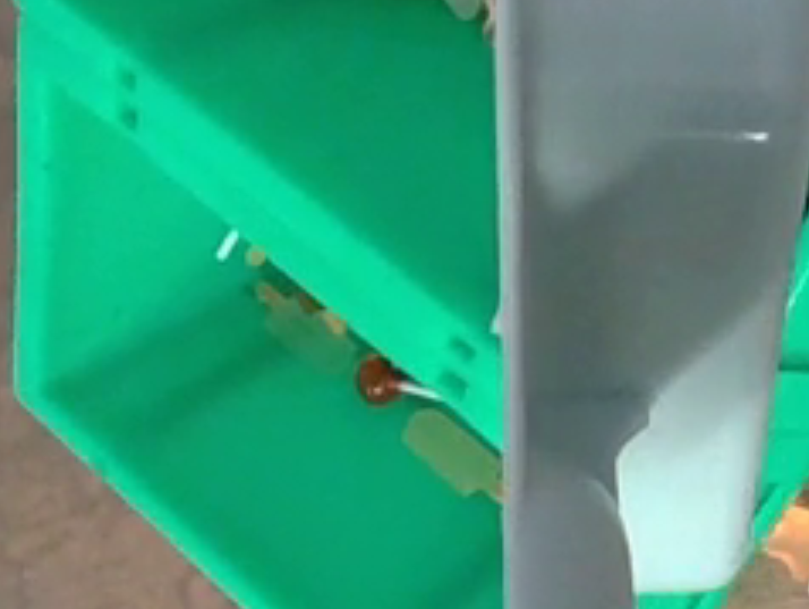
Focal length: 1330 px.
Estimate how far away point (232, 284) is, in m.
0.368
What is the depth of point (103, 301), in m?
0.334
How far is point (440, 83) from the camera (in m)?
0.272
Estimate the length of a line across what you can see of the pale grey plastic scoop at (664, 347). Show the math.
Actual size: about 2.3 cm
Endpoints: (504, 347), (776, 347)
Size in pixels = 776 - 504 = 272 px
